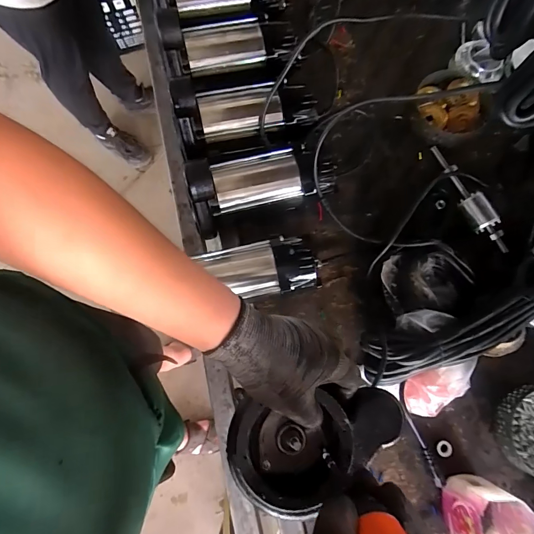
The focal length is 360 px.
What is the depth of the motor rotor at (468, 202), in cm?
62.0
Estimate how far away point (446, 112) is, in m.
0.649
